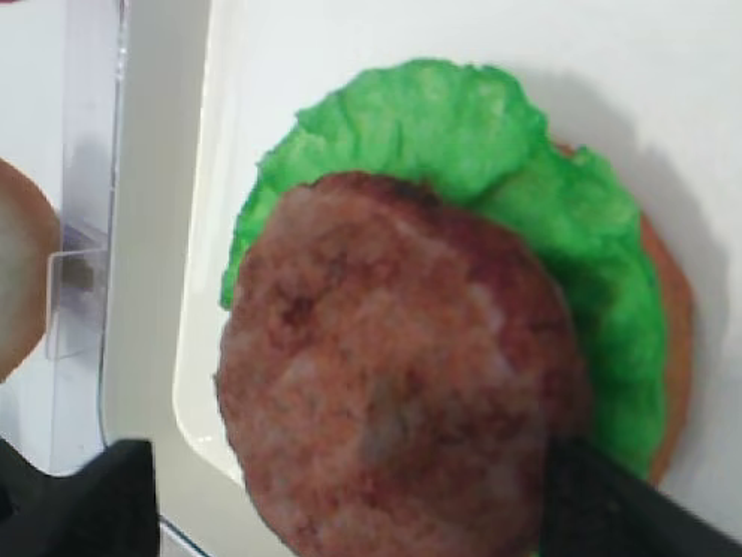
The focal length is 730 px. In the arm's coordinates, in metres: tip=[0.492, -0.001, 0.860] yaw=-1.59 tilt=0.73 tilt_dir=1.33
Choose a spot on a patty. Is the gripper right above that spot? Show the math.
Patty: pixel (401, 373)
Going straight down, the gripper lands at: (422, 449)
Error right in the picture: about -0.006 m
Error up in the picture: about 0.014 m
Picture right, in the arm's axes = (cos(yaw), sin(yaw)) = (cos(-1.59), sin(-1.59)) = (-0.019, -1.000)
Picture up, in the arm's axes = (-sin(yaw), cos(yaw)) = (1.000, -0.019)
Move = error right * picture right + error up * picture up = -0.006 * (-0.019, -1.000) + 0.014 * (1.000, -0.019) = (0.014, 0.006) m
New position = tip + move = (0.492, -0.001) + (0.014, 0.006) = (0.506, 0.005) m
Distance to move = sqrt(0.014^2 + 0.006^2) = 0.015 m
Lined up (within 0.02 m)? 0.015 < 0.02, so yes
